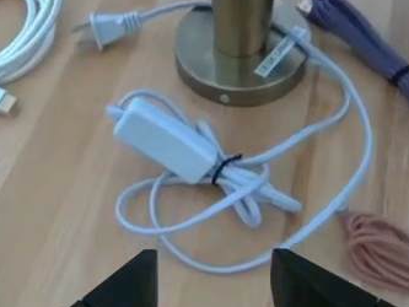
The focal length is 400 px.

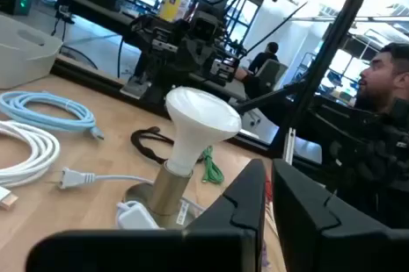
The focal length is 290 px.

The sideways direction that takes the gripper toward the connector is left.
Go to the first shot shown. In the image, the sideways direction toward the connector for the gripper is left.
